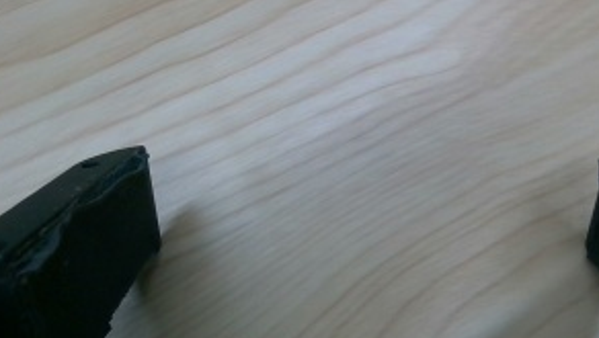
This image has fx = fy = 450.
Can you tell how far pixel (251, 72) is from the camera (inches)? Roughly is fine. I'd say 5 inches.
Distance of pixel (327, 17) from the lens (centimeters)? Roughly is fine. About 12 centimeters.
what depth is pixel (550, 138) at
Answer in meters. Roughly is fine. 0.10 meters, roughly.
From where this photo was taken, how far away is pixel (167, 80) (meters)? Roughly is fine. 0.11 meters or so.
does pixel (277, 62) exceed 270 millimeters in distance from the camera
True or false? false
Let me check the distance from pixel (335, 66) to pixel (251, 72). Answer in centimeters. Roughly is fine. Estimated: 2 centimeters.
